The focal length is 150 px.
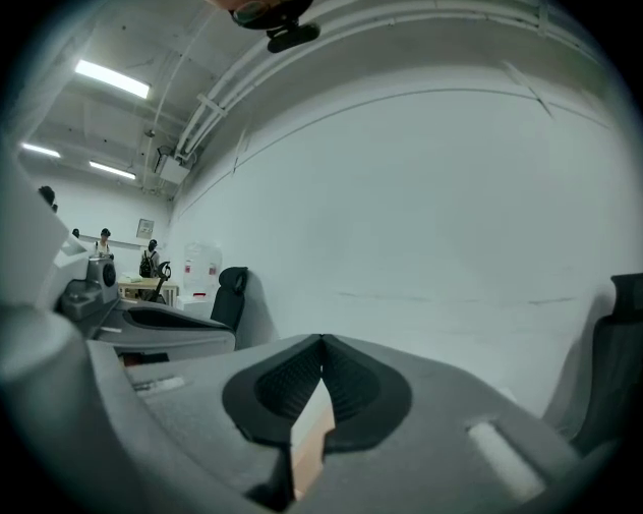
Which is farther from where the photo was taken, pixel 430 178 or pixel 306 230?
pixel 306 230

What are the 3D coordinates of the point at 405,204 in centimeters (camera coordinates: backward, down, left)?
(-52.4, -20.2, -31.9)

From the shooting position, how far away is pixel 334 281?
0.634 metres

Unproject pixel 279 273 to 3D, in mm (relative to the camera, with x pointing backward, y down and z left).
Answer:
(-798, 87, 224)

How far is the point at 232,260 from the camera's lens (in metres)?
1.067

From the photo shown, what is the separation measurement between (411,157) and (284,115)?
1230 mm

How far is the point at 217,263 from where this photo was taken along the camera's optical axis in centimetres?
116.6

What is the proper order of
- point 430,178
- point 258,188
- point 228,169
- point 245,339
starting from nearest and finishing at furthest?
point 430,178 → point 245,339 → point 258,188 → point 228,169

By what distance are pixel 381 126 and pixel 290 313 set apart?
104.6 centimetres

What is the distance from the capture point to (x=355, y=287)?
0.584 m

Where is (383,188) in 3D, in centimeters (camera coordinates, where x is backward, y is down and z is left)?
(-57.4, -28.0, -25.2)

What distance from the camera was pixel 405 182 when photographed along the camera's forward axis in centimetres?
52.9

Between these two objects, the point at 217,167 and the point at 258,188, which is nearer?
the point at 258,188

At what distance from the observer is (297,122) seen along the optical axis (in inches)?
36.90

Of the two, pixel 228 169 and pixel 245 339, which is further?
pixel 228 169

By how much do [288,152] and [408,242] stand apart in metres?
0.949

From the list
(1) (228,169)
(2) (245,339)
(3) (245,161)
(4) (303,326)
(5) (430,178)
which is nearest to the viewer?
(5) (430,178)

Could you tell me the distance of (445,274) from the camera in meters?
0.431

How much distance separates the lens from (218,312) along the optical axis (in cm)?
83.5

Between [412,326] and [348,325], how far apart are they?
0.788 ft

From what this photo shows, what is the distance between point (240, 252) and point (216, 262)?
1.169 ft

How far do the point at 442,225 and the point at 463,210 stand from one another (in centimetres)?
10.3

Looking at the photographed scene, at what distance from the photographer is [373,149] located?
2.006 ft
